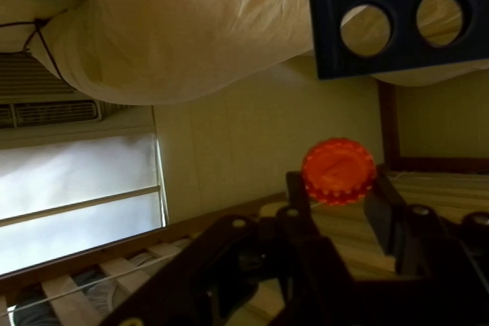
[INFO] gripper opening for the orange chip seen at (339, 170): 3.3 cm
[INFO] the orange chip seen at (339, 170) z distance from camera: 16.1 cm
